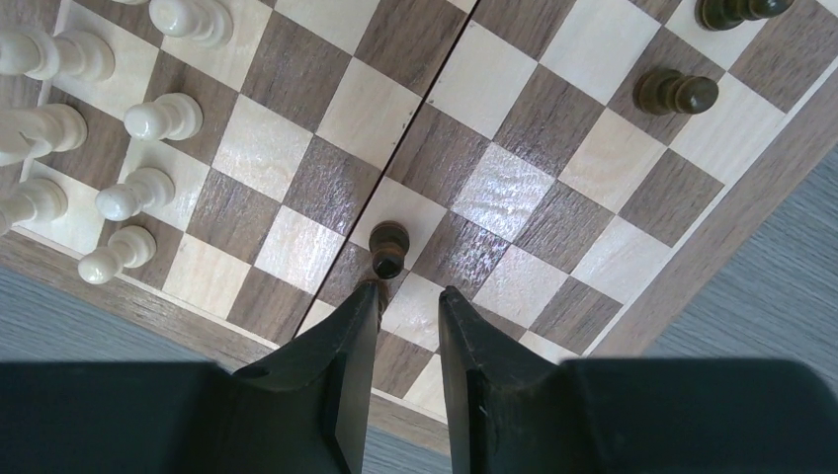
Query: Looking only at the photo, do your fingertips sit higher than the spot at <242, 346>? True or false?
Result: true
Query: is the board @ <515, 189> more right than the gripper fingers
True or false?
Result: true
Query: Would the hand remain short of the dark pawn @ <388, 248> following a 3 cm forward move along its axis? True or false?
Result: false
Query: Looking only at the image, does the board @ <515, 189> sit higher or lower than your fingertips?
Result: higher
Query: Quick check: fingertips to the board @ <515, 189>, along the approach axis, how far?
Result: about 4 cm
